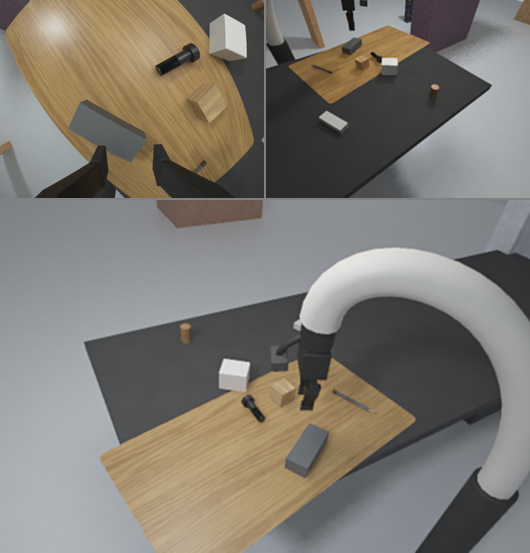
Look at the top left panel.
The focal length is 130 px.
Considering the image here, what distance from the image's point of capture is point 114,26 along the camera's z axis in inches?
7.88

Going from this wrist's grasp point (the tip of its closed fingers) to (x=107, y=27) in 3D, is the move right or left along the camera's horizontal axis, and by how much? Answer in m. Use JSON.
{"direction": "left", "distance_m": 0.041}

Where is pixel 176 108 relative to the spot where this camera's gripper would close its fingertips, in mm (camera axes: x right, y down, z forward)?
(79, -32, 121)

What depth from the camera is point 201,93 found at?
0.188 m

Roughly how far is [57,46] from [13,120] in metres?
1.187

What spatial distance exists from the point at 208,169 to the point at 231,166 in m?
0.085

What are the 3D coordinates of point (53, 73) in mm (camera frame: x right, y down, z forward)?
(-144, -47, 208)

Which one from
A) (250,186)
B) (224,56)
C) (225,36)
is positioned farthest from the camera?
(250,186)

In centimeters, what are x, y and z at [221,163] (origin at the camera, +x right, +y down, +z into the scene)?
(21.8, 15.7, 24.1)

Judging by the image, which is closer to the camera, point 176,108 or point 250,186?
point 176,108

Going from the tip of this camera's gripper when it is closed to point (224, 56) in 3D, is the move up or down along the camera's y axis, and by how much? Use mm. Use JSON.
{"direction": "up", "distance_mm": 127}

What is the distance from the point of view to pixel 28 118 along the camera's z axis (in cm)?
84.5

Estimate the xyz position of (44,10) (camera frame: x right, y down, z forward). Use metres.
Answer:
(-0.185, -0.186, 0.190)

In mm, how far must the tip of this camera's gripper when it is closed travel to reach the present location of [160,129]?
135

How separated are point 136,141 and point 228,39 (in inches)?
8.59

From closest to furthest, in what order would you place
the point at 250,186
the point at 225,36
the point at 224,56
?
1. the point at 225,36
2. the point at 224,56
3. the point at 250,186

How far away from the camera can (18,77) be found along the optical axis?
798 mm

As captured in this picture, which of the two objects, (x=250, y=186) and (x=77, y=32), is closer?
(x=77, y=32)

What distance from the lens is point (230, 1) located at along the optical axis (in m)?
0.191

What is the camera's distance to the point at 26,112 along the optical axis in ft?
2.751

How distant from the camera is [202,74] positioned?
21.3cm

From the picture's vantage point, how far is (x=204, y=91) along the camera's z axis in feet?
0.601

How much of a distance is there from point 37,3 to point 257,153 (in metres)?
0.713

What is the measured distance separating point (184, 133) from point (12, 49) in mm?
415

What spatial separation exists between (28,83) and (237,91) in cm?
43.8

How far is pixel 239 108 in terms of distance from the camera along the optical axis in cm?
22.4
